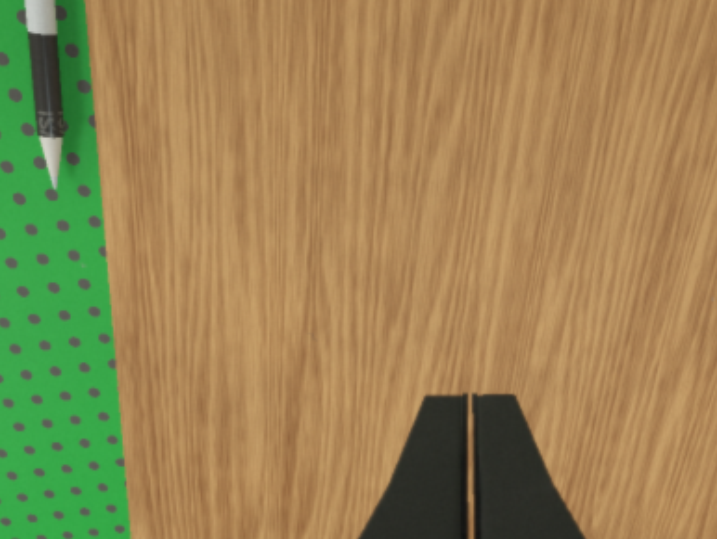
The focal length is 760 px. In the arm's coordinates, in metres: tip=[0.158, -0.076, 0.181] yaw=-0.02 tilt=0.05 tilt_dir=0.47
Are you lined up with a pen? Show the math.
Pen: at (41, 13)
Going straight down, the gripper lands at: (448, 187)
Gap right in the image ≈ -0.111 m
Gap up in the image ≈ 0.054 m
Image right, in the arm's axes = (cos(yaw), sin(yaw)) = (cos(-0.02), sin(-0.02)) = (1.000, -0.020)
Image up, in the arm's axes = (-sin(yaw), cos(yaw)) = (0.020, 1.000)
Move = gap right * image right + gap up * image up = -0.111 * (1.000, -0.020) + 0.054 * (0.020, 1.000) = (-0.110, 0.056) m
New position = tip + move = (0.158, -0.076) + (-0.110, 0.056) = (0.048, -0.020) m
Distance to move = sqrt((-0.110)^2 + 0.056^2) = 0.123 m
Lined up (within 0.02 m)? 0.123 >= 0.02, so no
